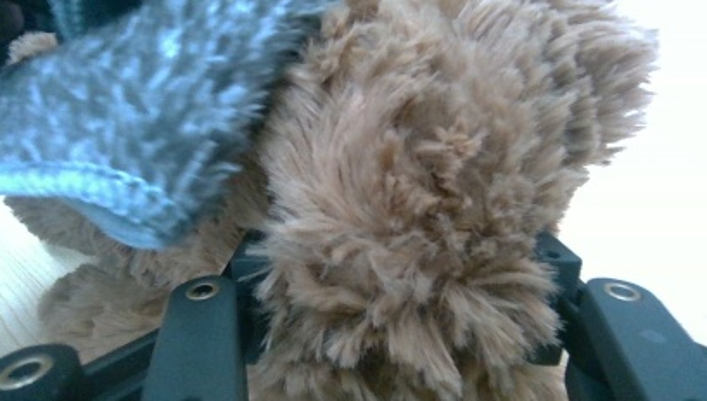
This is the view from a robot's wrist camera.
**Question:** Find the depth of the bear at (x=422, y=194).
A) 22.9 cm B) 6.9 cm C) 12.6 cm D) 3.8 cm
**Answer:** B

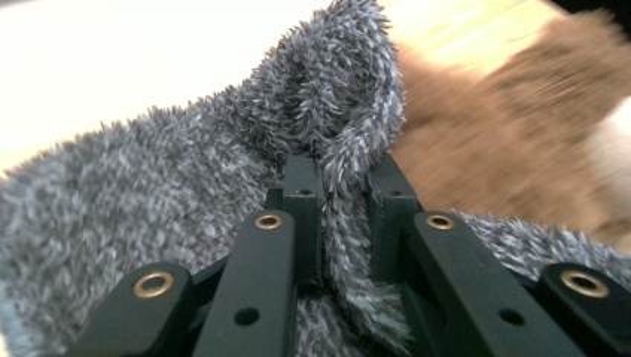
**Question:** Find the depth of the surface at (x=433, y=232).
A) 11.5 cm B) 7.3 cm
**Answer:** B

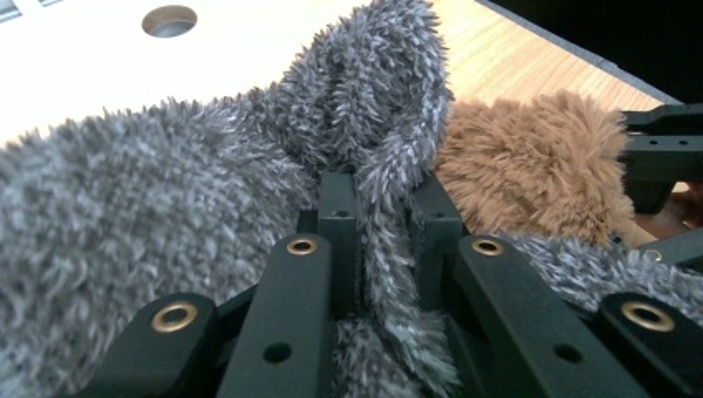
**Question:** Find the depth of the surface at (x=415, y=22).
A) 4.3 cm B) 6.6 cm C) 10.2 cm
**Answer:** C

